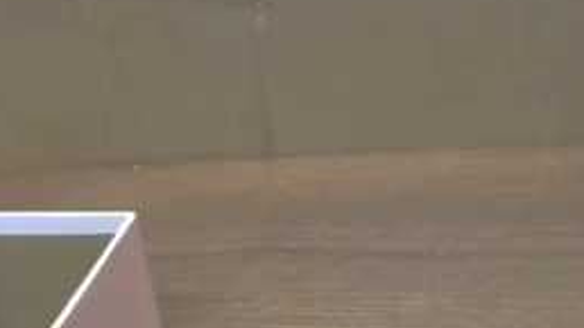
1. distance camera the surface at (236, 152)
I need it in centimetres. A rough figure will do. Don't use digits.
sixty-five centimetres
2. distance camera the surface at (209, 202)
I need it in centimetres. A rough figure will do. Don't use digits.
fifty-eight centimetres
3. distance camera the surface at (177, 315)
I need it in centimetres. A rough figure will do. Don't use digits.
forty-four centimetres
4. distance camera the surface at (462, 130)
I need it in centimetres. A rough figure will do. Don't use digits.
sixty-two centimetres
